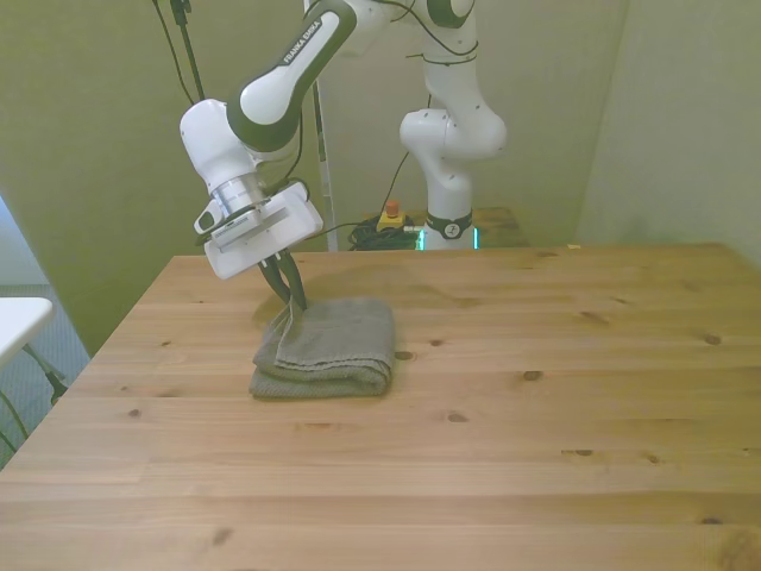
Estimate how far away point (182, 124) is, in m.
0.700
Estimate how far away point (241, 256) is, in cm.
74.8
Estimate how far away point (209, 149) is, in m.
0.693
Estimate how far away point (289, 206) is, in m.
0.710
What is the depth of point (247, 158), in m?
0.725
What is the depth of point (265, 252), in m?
0.737
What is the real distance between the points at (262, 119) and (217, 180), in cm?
13.4
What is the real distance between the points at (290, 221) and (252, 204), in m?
0.062
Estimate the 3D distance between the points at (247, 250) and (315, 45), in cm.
31.7
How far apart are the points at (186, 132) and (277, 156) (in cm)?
13.8
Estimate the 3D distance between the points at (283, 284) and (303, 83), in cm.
30.4
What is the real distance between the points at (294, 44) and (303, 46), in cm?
1.3
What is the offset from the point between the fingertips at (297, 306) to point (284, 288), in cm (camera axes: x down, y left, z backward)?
-2.9, 2.0, 0.9
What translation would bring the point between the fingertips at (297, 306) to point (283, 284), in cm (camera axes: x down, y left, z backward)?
-3.5, 2.2, 0.7
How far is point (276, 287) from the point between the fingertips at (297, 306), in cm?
4.6
